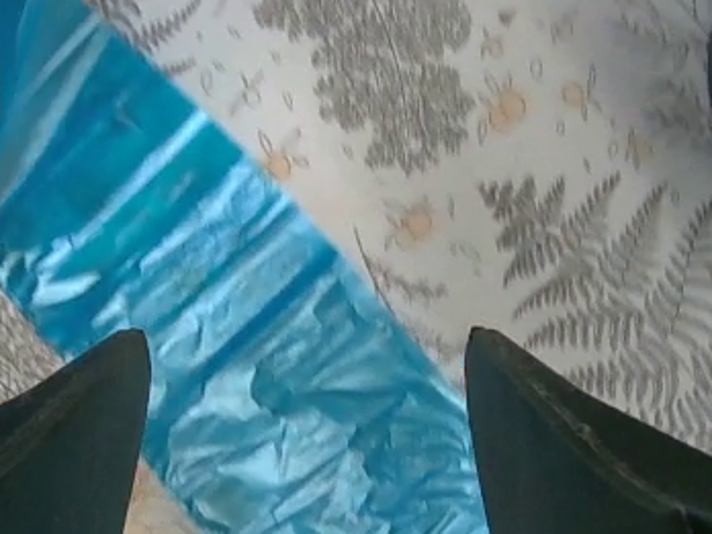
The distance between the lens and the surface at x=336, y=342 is 31 centimeters.
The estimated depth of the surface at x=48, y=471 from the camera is 9 centimeters.
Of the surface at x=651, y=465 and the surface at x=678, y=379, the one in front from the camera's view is the surface at x=651, y=465.
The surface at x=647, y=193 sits 31 centimeters from the camera.
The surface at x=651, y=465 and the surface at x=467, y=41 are 26 centimeters apart.
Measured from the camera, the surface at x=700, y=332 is 31 centimeters away.
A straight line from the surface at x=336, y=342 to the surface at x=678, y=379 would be 13 centimeters long.
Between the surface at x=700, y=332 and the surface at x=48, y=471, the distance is 27 centimeters.
